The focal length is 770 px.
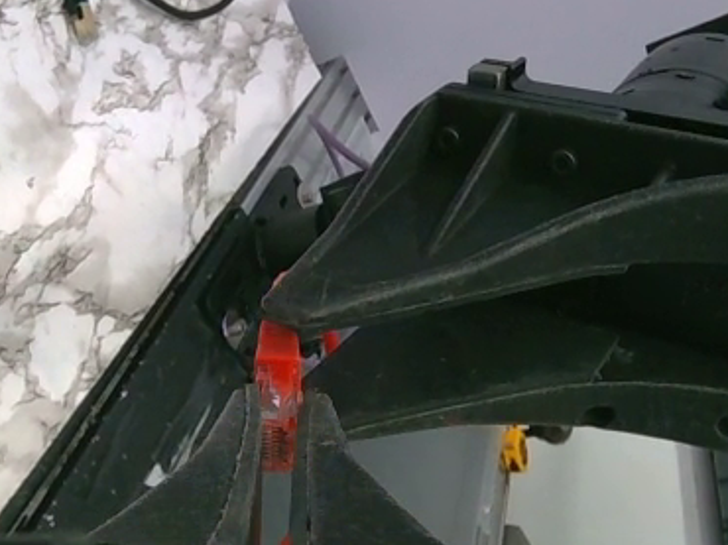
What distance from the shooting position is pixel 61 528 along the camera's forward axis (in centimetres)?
38.5

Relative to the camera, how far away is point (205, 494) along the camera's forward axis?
0.090 metres

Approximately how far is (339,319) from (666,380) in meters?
0.085

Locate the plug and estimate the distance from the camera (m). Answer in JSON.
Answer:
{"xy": [280, 408], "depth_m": 0.131}

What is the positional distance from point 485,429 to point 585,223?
0.875m

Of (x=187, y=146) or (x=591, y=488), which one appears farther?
(x=591, y=488)

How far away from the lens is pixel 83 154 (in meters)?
0.462

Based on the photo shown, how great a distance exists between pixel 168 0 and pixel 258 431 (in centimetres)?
53.4

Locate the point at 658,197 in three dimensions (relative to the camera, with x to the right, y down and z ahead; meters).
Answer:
(0.061, -0.015, 0.164)

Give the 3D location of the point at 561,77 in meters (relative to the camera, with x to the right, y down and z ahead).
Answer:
(0.197, -0.194, 0.796)

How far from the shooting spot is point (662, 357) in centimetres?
19.3

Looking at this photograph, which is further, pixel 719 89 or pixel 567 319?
pixel 719 89

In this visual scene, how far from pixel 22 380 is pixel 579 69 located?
2.016ft

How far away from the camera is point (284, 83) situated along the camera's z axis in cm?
72.0

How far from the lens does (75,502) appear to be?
397mm

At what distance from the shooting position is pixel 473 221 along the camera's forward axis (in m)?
0.180

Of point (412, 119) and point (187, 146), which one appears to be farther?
point (187, 146)

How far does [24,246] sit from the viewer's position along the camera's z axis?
0.405 meters
